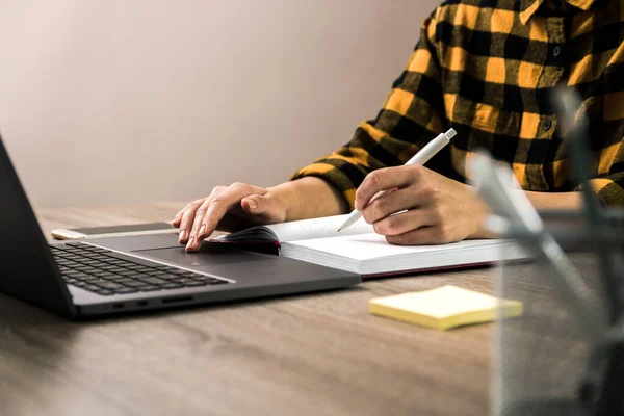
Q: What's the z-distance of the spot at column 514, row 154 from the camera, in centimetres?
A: 140.7 cm.
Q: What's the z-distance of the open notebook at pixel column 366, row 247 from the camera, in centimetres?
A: 104.8 cm.
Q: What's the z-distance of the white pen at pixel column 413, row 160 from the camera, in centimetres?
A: 114.6 cm.
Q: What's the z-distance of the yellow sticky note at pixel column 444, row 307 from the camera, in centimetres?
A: 85.2 cm.
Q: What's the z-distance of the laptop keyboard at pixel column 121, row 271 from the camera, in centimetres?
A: 95.2 cm.
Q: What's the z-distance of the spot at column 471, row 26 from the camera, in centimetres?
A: 146.9 cm.
